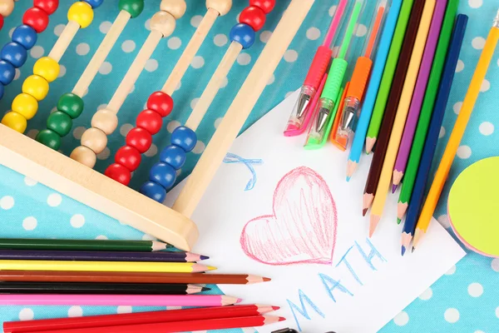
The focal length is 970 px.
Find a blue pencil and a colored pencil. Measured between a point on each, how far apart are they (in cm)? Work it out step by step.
Blue pencil: at (433, 132), depth ≈ 66.8 cm
Colored pencil: at (458, 130), depth ≈ 67.1 cm
Difference across the image ≈ 1.8 cm
Depth difference = 67.1 − 66.8 = 0.3 cm
Distance = √(difference across the image² + depth difference²) = √(1.8² + 0.3²) = 1.8 cm
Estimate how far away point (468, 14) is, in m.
0.72
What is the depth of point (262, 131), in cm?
69.9
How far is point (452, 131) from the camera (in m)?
0.67
